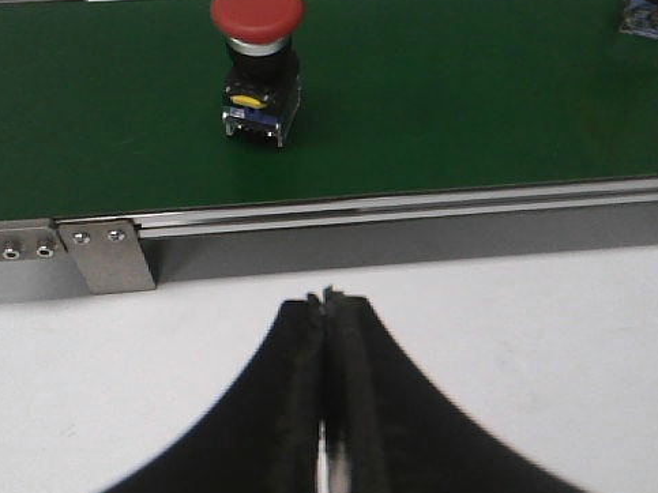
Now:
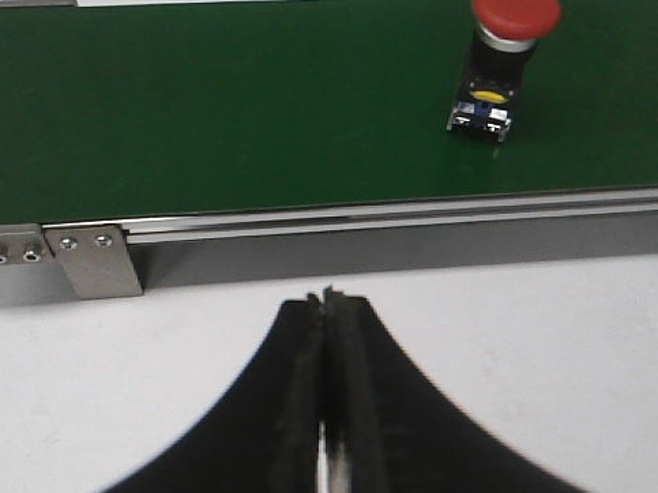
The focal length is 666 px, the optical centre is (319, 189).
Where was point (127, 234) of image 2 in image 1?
[139, 229]
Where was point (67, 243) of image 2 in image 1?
[80, 237]
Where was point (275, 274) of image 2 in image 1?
[289, 267]
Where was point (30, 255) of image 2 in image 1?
[43, 250]
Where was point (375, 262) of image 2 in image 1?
[387, 254]
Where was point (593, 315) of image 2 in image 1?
[608, 305]
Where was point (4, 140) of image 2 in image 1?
[16, 136]
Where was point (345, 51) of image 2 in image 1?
[354, 42]
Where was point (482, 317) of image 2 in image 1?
[496, 309]
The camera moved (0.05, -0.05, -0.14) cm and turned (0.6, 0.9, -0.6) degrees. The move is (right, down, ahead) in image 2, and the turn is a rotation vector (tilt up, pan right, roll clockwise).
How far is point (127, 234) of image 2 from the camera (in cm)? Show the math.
Same point in image 1: (139, 229)
Lens distortion: small
With the camera's turn undone = (139, 229) rotated by (-0.6, -0.9, 0.6) degrees = (127, 234)
Shift in x = 127 - 127 = 0 px, too small to triangulate
Depth ≈ 31.5 cm
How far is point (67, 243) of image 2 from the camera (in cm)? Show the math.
Same point in image 1: (80, 237)
Lens distortion: small
With the camera's turn undone = (80, 237) rotated by (-0.6, -0.9, 0.6) degrees = (67, 242)
Shift in y = 242 - 243 = -1 px, too small to triangulate
Depth ≈ 31.2 cm
